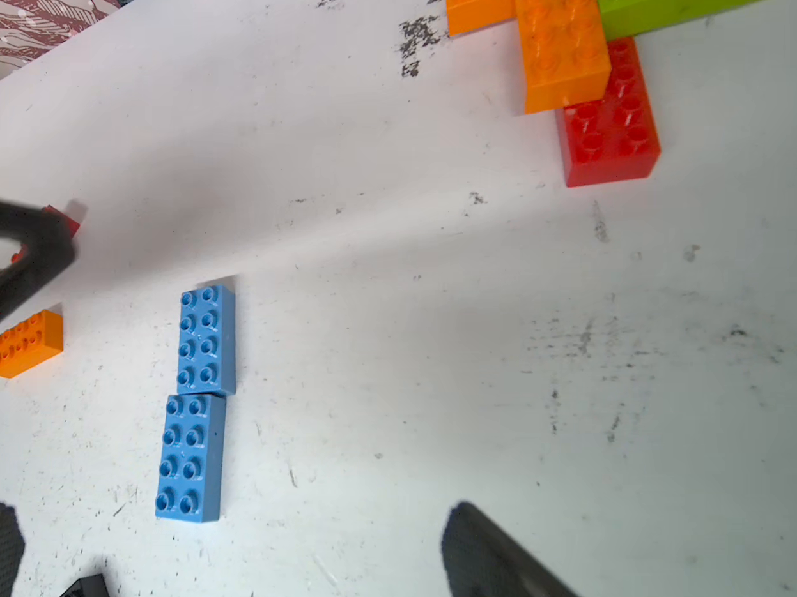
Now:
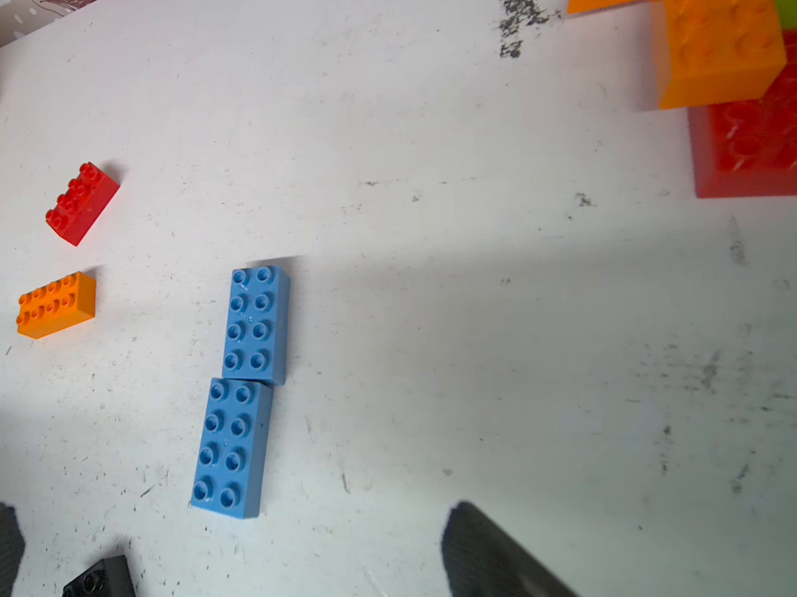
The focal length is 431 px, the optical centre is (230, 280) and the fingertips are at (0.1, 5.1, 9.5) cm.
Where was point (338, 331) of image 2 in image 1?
[279, 338]
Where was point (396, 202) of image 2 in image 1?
[322, 216]
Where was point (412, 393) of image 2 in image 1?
[345, 388]
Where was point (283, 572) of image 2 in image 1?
[243, 568]
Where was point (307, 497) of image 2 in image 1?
[261, 495]
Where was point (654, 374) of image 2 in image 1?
[542, 346]
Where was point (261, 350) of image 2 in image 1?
[209, 365]
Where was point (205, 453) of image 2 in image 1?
[165, 466]
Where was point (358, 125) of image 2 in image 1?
[286, 148]
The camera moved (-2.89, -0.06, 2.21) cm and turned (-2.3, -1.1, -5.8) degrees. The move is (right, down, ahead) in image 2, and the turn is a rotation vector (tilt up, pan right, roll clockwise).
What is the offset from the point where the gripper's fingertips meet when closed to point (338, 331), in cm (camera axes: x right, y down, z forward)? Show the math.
Match in image 1: (279, 338)
Lens distortion: small
With the camera's turn undone = (279, 338) rotated by (2.3, 1.1, 5.8) degrees = (282, 326)
Shift in x = 282 - 338 = -56 px
Pixels from centre = 282 - 230 = 52 px
Depth = (focal length × move right - pixels from centre × move ahead) / shift = (431 × (-2.89) - 52 × 2.21) / (-56) = (-1245.59 - 114.92) / (-56) = -1360.51 / (-56) = 24.3 cm
Right of the camera ≈ 6.1 cm
Down from the camera ≈ 2.7 cm
Offset = (right, down, depth) - fingertips = (6.1, 2.7, 24.3) - (0.1, 5.1, 9.5) = (6.0, -2.4, 14.8) cm
Between the fingers? no
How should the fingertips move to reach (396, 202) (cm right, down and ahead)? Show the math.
Match in image 1: (322, 216)
Lens distortion: small
With the camera's turn undone = (322, 216) rotated by (2.3, 1.1, 5.8) degrees = (338, 208)
Shift in x = 338 - 396 = -58 px
Pixels from centre = 338 - 230 = 108 px
Depth = (focal length × move right - pixels from centre × move ahead) / shift = (431 × (-2.89) - 108 × 2.21) / (-58) = (-1245.59 - 238.68) / (-58) = -1484.27 / (-58) = 25.6 cm
Right of the camera ≈ 9.9 cm
Down from the camera ≈ -4.3 cm
Offset = (right, down, depth) - fingertips = (9.9, -4.3, 25.6) - (0.1, 5.1, 9.5) = (9.8, -9.4, 16.1) cm
Between the fingers? no
